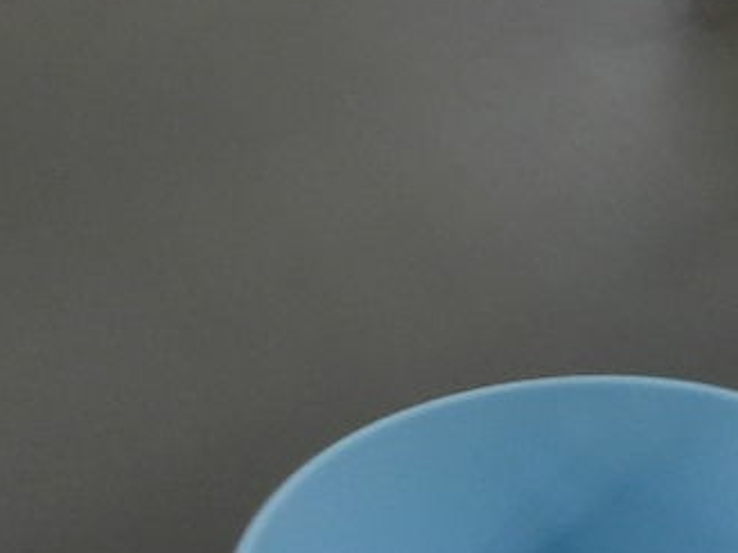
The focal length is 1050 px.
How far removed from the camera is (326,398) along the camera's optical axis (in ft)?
1.145

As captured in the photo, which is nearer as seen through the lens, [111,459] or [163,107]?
[111,459]

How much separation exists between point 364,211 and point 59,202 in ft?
0.383

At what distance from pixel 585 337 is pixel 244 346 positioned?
116 millimetres

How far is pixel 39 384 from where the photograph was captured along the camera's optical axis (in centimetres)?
36.6

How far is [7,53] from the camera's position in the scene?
48.2cm

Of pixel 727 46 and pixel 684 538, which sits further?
pixel 727 46

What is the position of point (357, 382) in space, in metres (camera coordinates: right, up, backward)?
(-0.003, -0.035, -0.352)

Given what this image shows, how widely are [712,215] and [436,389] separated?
0.417 feet

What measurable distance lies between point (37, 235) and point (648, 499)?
299 mm

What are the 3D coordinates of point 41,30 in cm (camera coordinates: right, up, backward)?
(-14.7, 11.2, -49.1)

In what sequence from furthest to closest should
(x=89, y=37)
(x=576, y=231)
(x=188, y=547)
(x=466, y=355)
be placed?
(x=89, y=37)
(x=576, y=231)
(x=466, y=355)
(x=188, y=547)

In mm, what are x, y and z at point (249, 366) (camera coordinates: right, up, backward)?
(-39, -30, -361)

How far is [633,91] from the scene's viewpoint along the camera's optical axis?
43.0 cm

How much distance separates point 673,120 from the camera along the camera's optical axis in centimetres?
41.7

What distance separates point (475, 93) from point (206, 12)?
0.137 meters

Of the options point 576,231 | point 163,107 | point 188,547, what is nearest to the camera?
point 188,547

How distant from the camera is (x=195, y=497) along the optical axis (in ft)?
1.095

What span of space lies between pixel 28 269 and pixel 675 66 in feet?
0.890

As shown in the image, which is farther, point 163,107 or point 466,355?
point 163,107

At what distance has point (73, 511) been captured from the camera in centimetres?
33.6

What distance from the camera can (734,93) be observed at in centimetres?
42.4

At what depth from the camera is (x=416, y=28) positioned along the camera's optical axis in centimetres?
46.8
